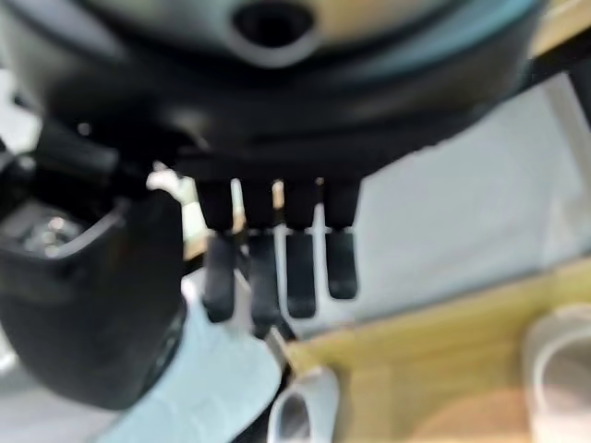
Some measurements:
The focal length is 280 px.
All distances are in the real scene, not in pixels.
Can you measure the point at (16, 164) to the point at (357, 118)?
about 7.4 centimetres
How far away from the viewer does the point at (274, 306) sit?
about 10.8 centimetres
The point at (16, 164) — depth?
about 6.0 centimetres
Is the point at (189, 319) out past 6 centimetres from the camera? Answer yes or no.
yes
Please tell me the depth of the point at (357, 118) as seen from the camera.
about 5.1 centimetres
distance from camera to the point at (210, 299)?
about 10.6 centimetres
From where this photo was taken, how far away is the point at (65, 287)?
about 5.7 centimetres
From this vantage point, how far off is the point at (371, 29)?
about 4.3 centimetres
